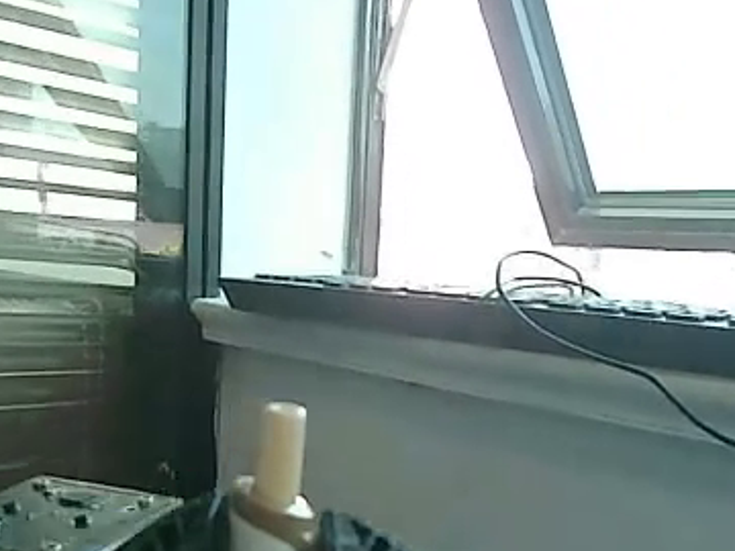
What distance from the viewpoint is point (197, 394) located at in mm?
780

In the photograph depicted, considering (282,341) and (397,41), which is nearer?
(282,341)

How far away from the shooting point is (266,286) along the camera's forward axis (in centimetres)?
67.5

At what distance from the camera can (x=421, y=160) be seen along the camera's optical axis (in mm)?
881

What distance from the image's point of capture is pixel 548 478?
534mm

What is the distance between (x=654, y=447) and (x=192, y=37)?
0.500 metres

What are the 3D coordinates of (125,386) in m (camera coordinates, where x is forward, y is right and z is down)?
(0.760, -0.203, 0.093)

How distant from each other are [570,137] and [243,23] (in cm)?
32.8

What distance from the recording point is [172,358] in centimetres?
77.5

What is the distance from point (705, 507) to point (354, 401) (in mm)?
261

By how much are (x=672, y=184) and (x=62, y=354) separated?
57.1 centimetres

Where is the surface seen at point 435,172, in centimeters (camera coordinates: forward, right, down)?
(88.7, 6.5, -9.7)

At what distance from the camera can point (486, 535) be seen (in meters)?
0.565

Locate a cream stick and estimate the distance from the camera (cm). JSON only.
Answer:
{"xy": [274, 515], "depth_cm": 12.5}

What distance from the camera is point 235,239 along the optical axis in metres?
0.789

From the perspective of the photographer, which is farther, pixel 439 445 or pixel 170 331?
pixel 170 331

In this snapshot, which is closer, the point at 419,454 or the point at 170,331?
the point at 419,454

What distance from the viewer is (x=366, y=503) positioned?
643 millimetres
